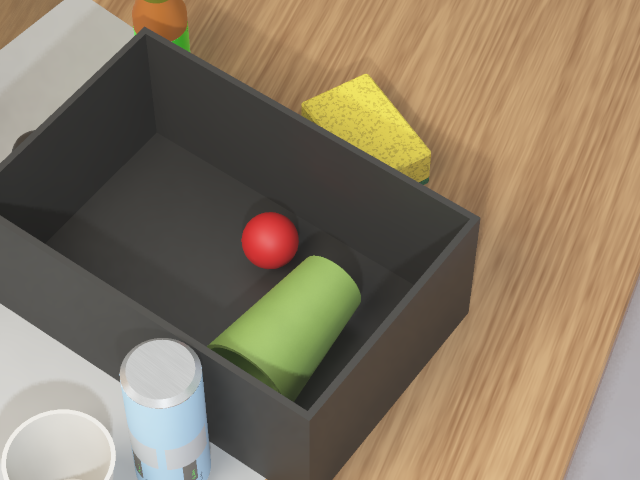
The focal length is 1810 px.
| depth reading for the can @ (166, 411) | 3.8 feet |
| the ball @ (270, 240) distance from viewpoint | 4.4 feet |
| the cup @ (291, 326) distance from lens | 4.1 feet |
| the spot at (232, 282) camera depth | 4.5 feet |
| Euclidean distance the ball @ (270, 240) to the cup @ (291, 326) | 0.3 feet |
| measured distance the spot at (597, 265) to the can @ (166, 411) | 1.3 feet |
| the spot at (597, 265) distance from lens | 4.5 feet |
